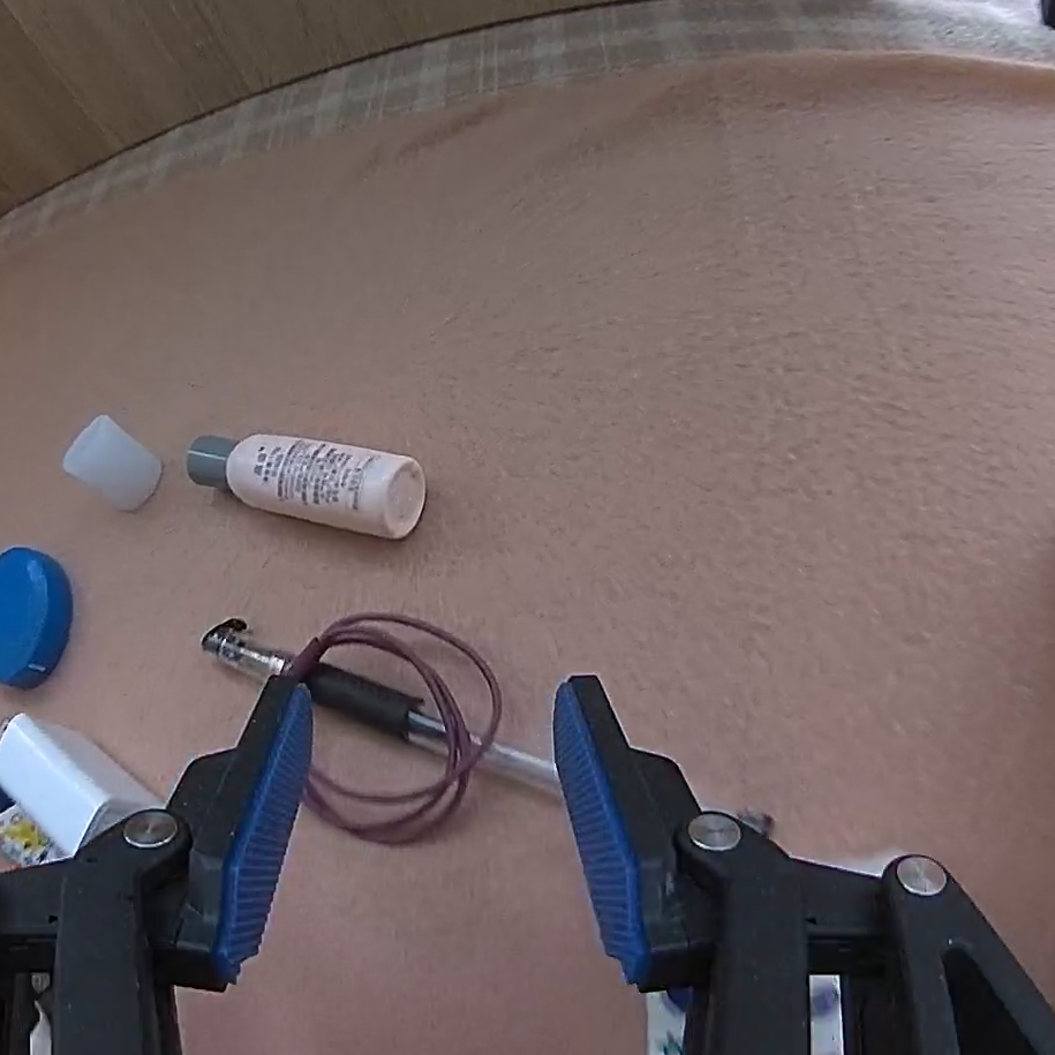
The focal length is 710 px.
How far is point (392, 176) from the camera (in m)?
0.230
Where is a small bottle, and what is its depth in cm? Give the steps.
Location: (333, 484)
Endpoints: (298, 518), (313, 440)
Size in the image = sqrt((313 - 298)^2 + (518 - 440)^2) = 79 px
Real size: about 2.0 cm
Distance from the camera = focal length * real size / size in the image = 710 * 2.0 / 79 = 18.0 cm
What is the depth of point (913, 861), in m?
0.064
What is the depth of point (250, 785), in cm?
8.6
